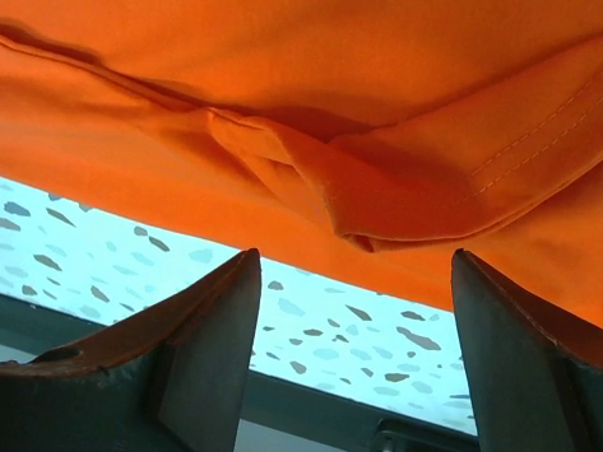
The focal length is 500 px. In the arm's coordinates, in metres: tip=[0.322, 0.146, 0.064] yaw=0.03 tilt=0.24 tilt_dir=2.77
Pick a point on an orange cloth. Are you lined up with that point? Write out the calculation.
Orange cloth: pixel (321, 77)
Where the gripper would land: (365, 225)
Offset right in the picture ≈ -0.023 m
Offset up in the picture ≈ 0.029 m
Picture right, in the arm's axes = (cos(yaw), sin(yaw)) = (cos(0.03), sin(0.03)) = (1.000, 0.030)
Picture up, in the arm's axes = (-sin(yaw), cos(yaw)) = (-0.030, 1.000)
Move = offset right × picture right + offset up × picture up = -0.023 × (1.000, 0.030) + 0.029 × (-0.030, 1.000) = (-0.024, 0.028) m
New position = tip + move = (0.322, 0.146) + (-0.024, 0.028) = (0.298, 0.174) m
Distance to move = √((-0.024)² + 0.028²) = 0.037 m
Lined up (within 0.02 m)? 0.037 ≥ 0.02, so no
